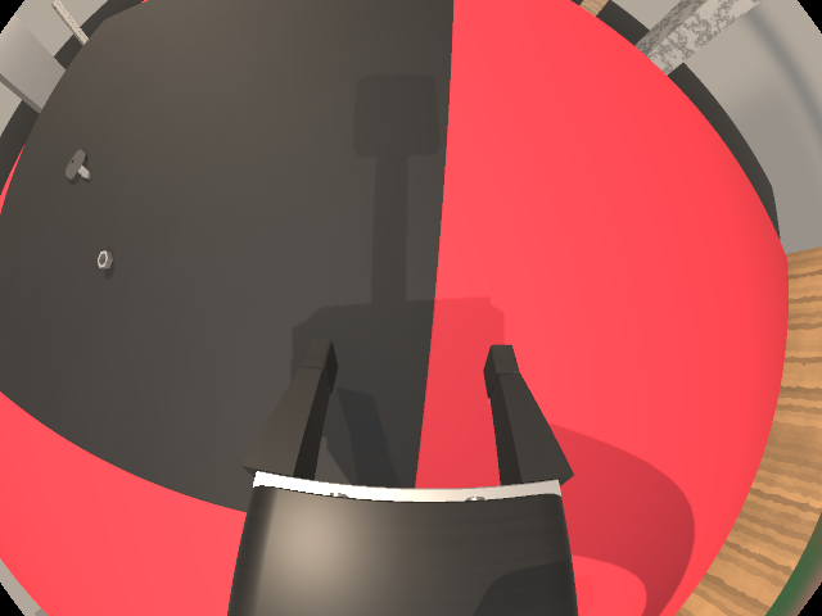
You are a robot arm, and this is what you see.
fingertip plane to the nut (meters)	0.022
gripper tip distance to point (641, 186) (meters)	0.215
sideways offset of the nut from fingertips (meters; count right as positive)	-0.177
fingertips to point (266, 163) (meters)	0.123
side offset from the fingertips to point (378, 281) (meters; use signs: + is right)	-0.016
